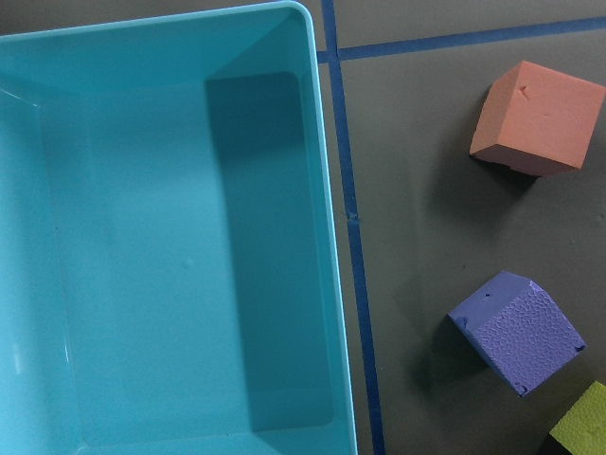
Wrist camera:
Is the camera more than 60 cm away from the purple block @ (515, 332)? No.
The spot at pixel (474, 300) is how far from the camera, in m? About 0.359 m.
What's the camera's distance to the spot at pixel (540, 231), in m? About 0.369 m.
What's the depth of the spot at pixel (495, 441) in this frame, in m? About 0.379 m.
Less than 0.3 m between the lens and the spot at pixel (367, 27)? No.
